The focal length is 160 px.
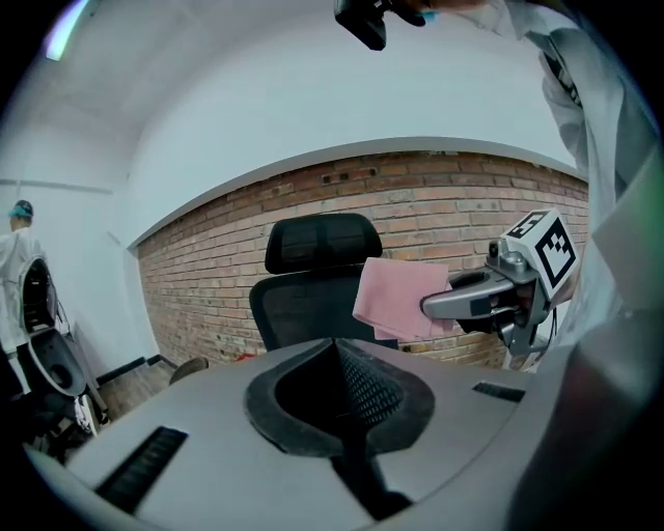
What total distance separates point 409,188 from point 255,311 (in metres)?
0.75

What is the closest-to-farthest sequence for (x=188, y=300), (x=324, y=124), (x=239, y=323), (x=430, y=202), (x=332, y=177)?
(x=324, y=124) < (x=430, y=202) < (x=332, y=177) < (x=239, y=323) < (x=188, y=300)

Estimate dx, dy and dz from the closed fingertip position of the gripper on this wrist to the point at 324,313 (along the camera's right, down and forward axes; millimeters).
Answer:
(-29, 128, 423)

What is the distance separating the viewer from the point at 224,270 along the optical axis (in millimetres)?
830

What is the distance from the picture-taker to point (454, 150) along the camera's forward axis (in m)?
0.45

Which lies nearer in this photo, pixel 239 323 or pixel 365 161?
pixel 365 161

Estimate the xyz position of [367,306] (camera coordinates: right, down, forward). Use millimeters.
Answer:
(47, 55, 187)

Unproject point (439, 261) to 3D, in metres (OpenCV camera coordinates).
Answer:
(0.447, -0.001, 0.564)

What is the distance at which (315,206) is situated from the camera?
2.177 feet

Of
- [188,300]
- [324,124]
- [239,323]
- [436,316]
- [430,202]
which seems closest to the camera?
[436,316]

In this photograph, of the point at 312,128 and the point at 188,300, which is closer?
the point at 312,128

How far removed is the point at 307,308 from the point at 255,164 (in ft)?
2.02

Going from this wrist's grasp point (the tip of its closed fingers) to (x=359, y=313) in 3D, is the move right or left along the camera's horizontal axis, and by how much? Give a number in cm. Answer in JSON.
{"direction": "right", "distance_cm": 2.8}

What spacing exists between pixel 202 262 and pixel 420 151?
4.513 feet

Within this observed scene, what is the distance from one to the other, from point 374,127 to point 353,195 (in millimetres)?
276

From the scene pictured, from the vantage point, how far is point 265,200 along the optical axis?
28.38 inches

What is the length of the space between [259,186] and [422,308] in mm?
855

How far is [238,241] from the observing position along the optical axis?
0.79 m

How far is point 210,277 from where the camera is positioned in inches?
34.30

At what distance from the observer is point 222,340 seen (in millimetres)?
899

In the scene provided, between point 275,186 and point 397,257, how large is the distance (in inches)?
25.85

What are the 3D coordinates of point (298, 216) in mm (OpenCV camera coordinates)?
(-145, -209, 687)

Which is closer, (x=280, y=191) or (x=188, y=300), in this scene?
(x=280, y=191)

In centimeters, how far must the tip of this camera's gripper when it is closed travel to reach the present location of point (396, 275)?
11.2

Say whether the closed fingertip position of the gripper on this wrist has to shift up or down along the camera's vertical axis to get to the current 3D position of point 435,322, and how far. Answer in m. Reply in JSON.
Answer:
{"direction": "down", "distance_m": 0.023}

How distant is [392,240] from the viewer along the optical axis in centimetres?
60.3

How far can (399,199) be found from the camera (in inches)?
22.84
